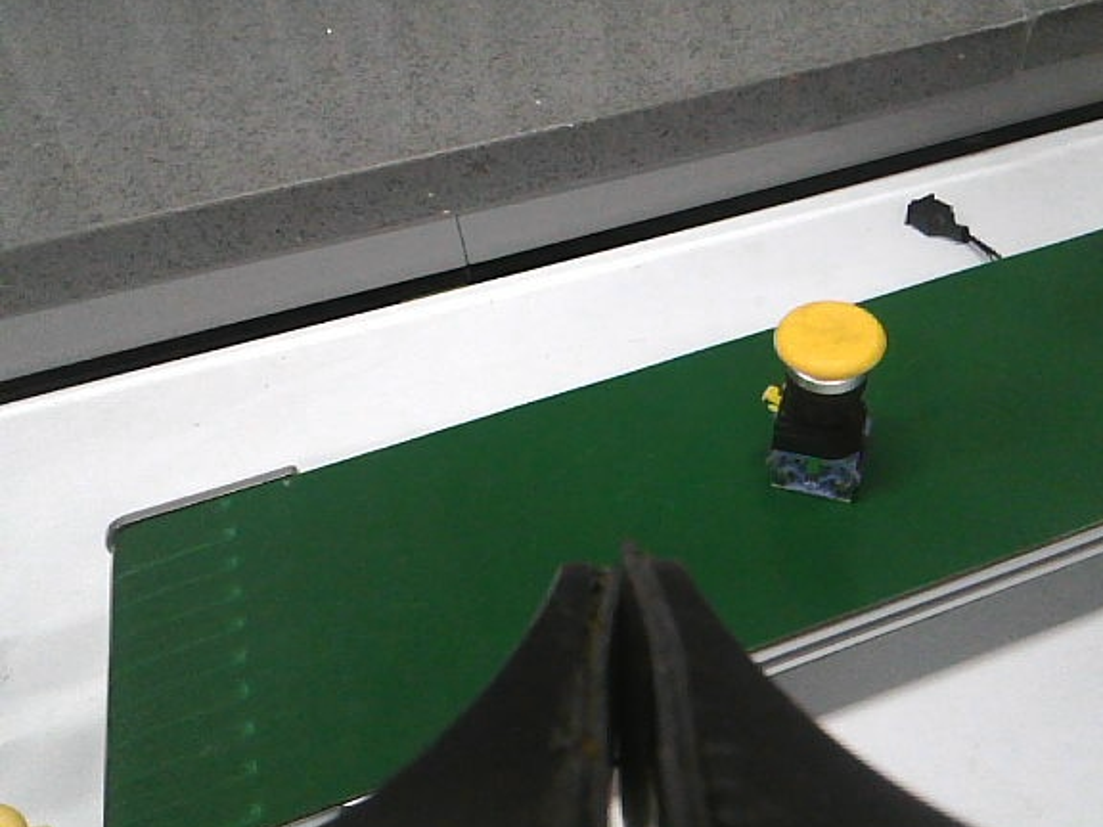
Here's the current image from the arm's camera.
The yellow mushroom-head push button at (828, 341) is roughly 3.2cm across.
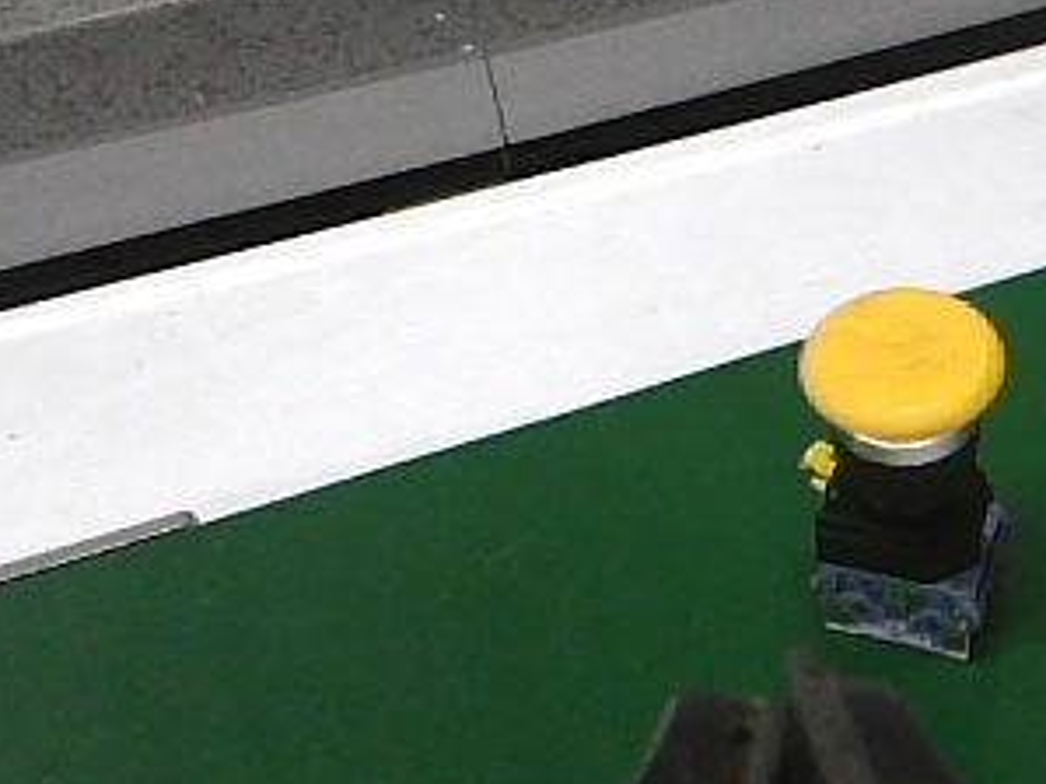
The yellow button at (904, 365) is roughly 3.7cm across.
